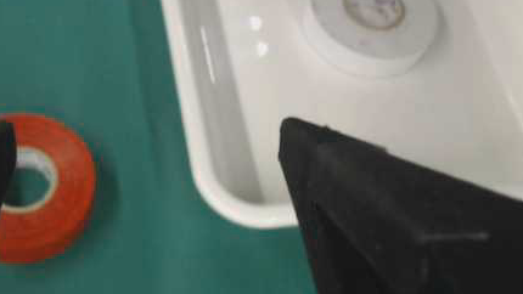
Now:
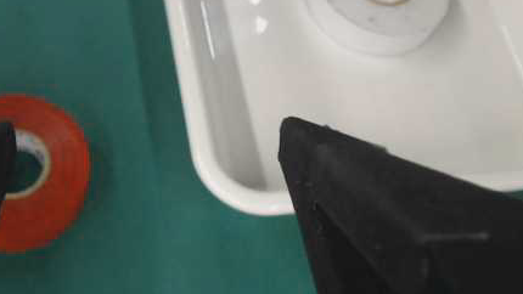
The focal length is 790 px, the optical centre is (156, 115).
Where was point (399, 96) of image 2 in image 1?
[391, 116]
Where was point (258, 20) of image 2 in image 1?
[258, 44]
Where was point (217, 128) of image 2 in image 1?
[216, 146]
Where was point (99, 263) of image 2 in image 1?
[104, 275]
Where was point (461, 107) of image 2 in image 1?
[450, 126]
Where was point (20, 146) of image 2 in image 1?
[28, 162]
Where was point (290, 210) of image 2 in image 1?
[289, 221]
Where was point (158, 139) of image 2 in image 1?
[161, 157]
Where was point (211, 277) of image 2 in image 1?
[211, 289]
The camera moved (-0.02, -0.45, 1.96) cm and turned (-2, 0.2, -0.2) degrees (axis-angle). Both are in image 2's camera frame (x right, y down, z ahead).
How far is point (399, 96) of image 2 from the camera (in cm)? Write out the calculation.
Match in image 1: (391, 116)
Lens distortion: small
Corrected for the turn = (391, 116) rotated by (2, -0.2, 0.2) degrees = (388, 89)
Parallax in x = 388 - 399 = -11 px
Pixels from centre = 388 - 156 = 232 px
Depth = (focal length · move right - pixels from centre · move ahead) / parallax = (790 · (-0.02) - 232 · 1.96) / (-11) = (-15.8 - 454.72) / (-11) = -470.52 / (-11) = 42.8 cm
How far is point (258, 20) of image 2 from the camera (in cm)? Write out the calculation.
Match in image 1: (258, 44)
Lens distortion: small
Corrected for the turn = (258, 44) rotated by (2, -0.2, 0.2) degrees = (256, 16)
Parallax in y = 16 - 20 = -4 px, too small to triangulate
Depth by eye ≈ 44.6 cm
